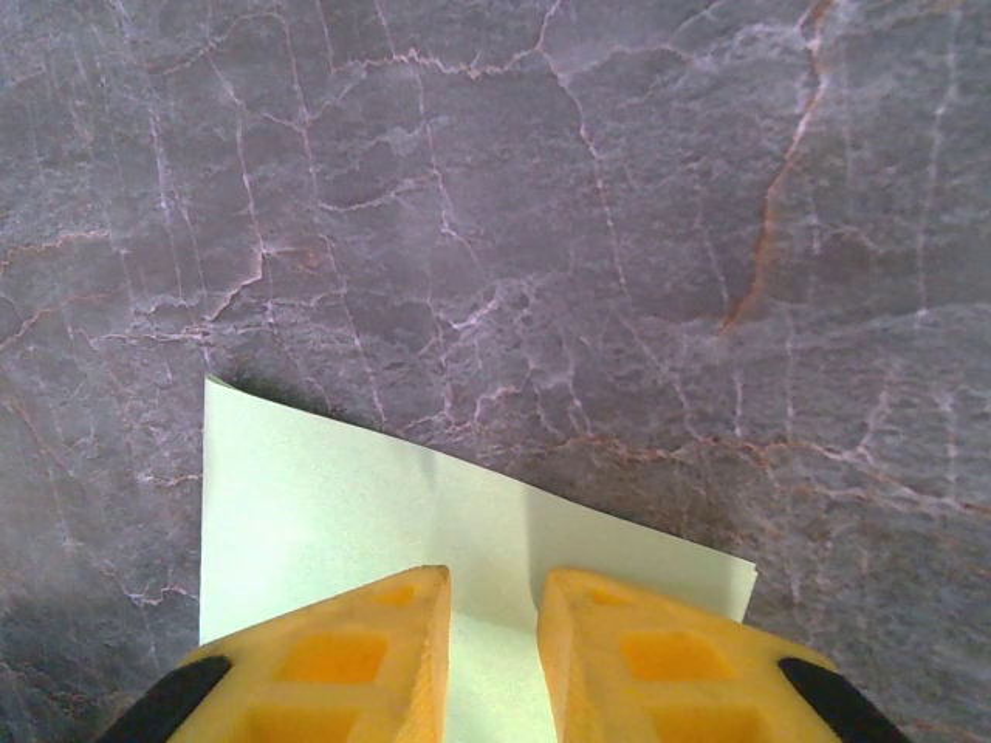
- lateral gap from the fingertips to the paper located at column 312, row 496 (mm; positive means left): +34
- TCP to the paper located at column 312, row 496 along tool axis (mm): 18
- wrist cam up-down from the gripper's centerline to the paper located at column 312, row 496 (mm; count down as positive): -5
